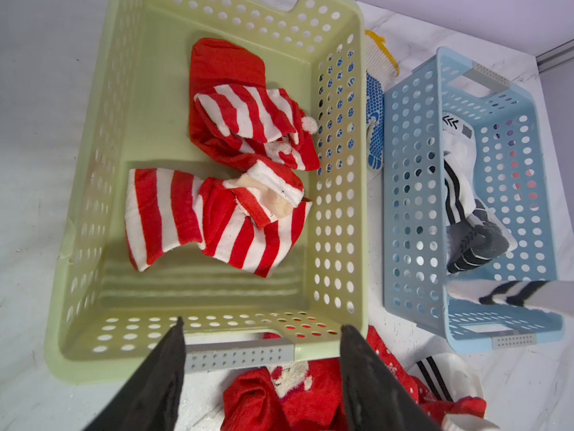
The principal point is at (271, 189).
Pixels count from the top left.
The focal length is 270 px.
Output the position of the Santa sock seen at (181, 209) minus the position of the fingertips, along camera axes x right, y down, z forward, in inches.
=> [-2.6, -1.4, 4.3]
